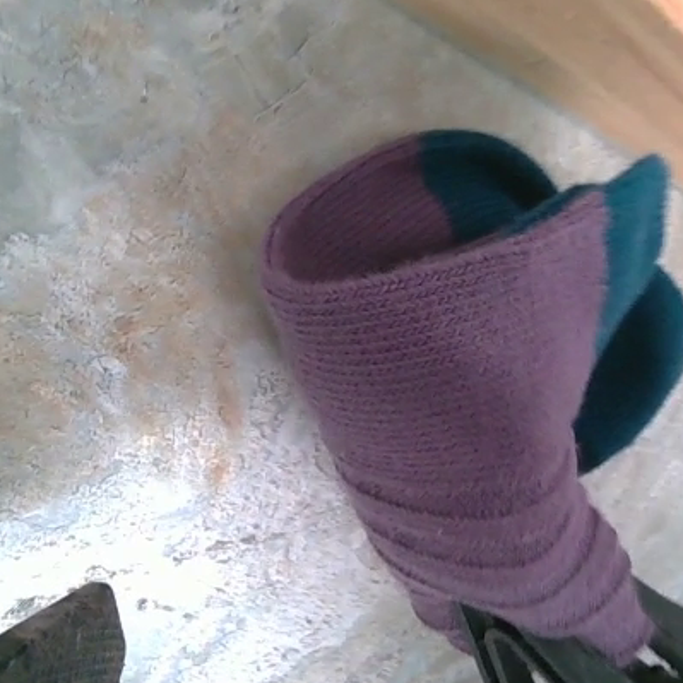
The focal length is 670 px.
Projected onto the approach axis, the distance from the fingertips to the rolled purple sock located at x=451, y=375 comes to 3 cm.
